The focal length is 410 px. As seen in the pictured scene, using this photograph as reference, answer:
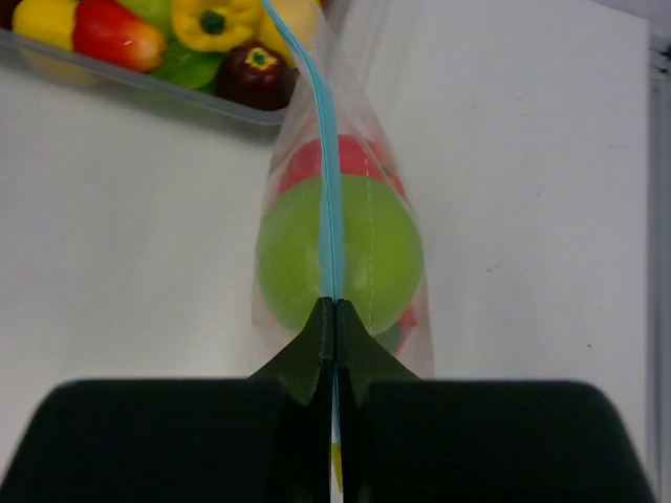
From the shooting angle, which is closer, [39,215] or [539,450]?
[539,450]

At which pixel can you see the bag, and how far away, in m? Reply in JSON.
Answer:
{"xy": [414, 315], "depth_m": 0.385}

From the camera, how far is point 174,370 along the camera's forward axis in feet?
1.128

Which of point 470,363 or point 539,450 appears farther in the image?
point 470,363

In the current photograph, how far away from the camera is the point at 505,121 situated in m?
0.467

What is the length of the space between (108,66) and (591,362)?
50.8 centimetres

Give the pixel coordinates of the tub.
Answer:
(105, 79)

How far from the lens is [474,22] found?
1.645 feet

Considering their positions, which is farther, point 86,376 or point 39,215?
point 39,215

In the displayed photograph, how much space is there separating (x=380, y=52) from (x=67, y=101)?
329 mm

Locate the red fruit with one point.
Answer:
(362, 157)

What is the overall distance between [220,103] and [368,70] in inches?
7.98

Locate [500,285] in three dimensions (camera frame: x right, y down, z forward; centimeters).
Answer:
(16.1, 3.0, 40.9)

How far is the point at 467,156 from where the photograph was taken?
1.463 ft

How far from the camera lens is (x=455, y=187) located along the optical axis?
43.3 cm

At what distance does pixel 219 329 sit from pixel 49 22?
0.295 meters

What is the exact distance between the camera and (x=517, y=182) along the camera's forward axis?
44.6cm

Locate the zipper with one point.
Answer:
[327, 157]

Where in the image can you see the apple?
[367,252]

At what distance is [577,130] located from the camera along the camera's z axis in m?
0.479

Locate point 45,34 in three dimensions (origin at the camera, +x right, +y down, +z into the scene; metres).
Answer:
(-0.246, -0.186, 0.340)

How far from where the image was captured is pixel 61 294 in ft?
1.137
